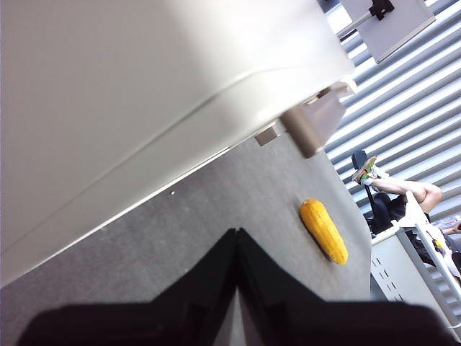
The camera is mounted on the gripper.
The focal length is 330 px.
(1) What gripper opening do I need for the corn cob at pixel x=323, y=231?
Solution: I'd estimate 46 mm.
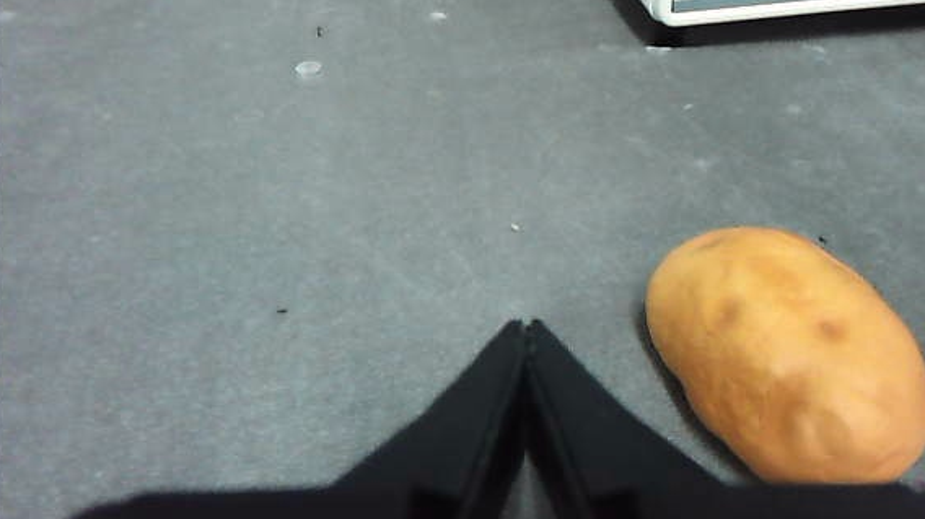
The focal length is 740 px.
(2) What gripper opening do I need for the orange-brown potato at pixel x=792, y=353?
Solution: I'd estimate 64 mm.
